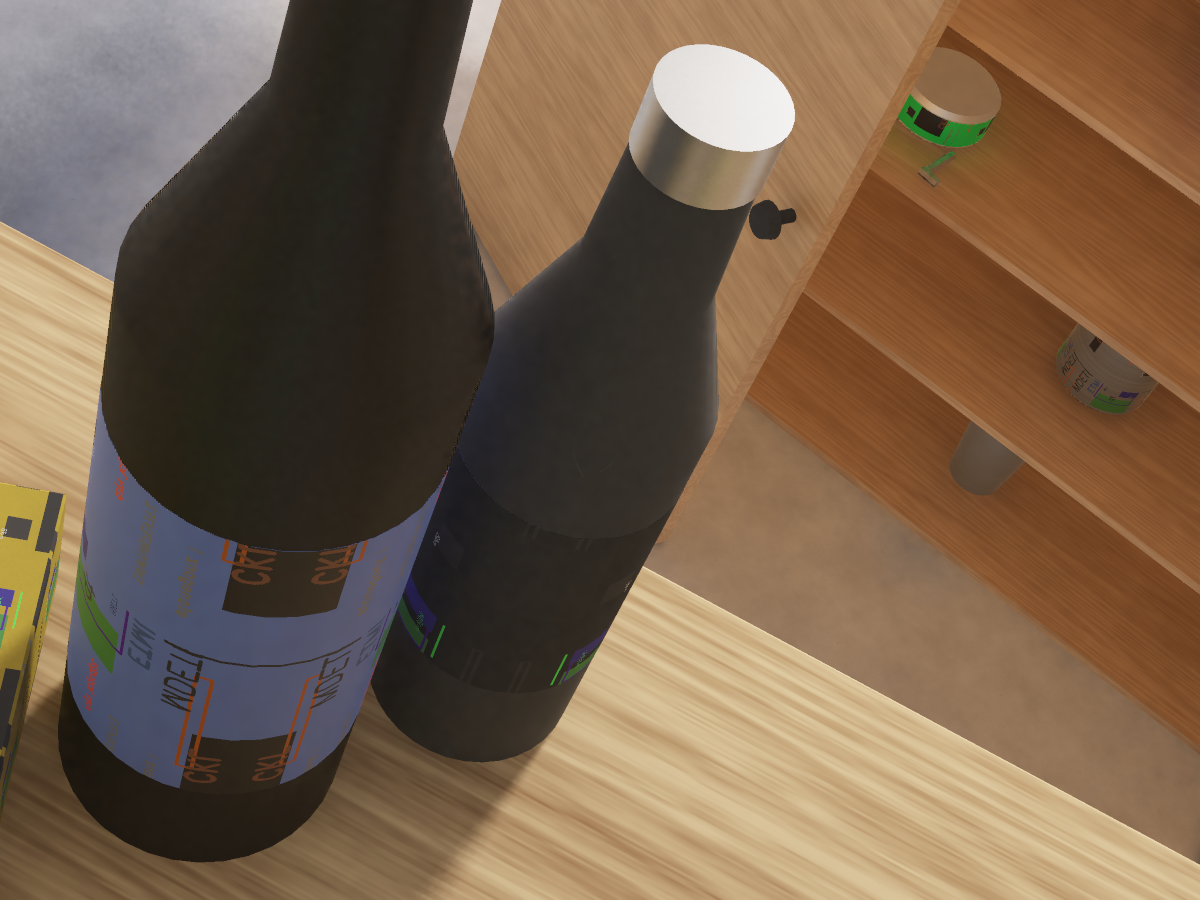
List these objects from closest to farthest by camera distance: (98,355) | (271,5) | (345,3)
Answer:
(345,3)
(98,355)
(271,5)

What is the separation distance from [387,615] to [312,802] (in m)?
0.09

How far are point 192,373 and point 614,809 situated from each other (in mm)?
237

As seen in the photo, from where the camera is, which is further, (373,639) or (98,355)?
(98,355)

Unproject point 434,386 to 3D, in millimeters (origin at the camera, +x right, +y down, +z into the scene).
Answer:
(-32, -12, 378)

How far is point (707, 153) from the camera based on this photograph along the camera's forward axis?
15.19 inches

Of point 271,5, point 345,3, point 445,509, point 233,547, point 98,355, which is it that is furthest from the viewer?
point 271,5

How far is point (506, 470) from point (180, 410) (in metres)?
0.10

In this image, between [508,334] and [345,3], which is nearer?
[345,3]

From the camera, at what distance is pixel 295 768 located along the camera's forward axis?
486mm

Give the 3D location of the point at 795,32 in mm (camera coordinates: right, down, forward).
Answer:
(130, -278, 1306)

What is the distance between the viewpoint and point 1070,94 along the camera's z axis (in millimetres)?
1393

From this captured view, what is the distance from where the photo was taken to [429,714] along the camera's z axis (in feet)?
1.77

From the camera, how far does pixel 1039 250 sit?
151.5 centimetres

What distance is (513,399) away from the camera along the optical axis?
1.459 ft

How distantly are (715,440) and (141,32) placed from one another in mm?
706

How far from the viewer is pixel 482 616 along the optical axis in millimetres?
496

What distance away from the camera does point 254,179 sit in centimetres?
35.0

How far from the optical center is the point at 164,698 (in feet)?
1.48

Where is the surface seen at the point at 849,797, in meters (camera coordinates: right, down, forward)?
(0.074, 0.103, 0.580)

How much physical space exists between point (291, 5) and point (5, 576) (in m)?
0.22

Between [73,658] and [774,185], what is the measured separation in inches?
37.43
